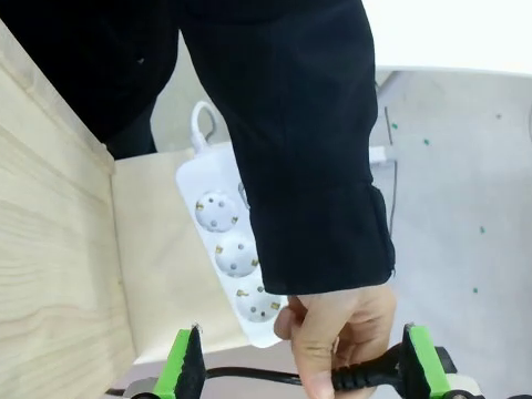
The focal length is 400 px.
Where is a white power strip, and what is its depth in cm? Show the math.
Location: (227, 253)
Endpoints: (200, 153), (269, 345)
Size in pixels = √((269 − 200)² + (345 − 153)²) = 204 px
True size ≈ 17.4 cm
Depth = focal length × true size ÷ size in pixels = 400 × 17.4 ÷ 204 = 34.1 cm
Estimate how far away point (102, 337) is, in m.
0.27
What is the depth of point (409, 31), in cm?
51.4
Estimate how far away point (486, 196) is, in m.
1.51
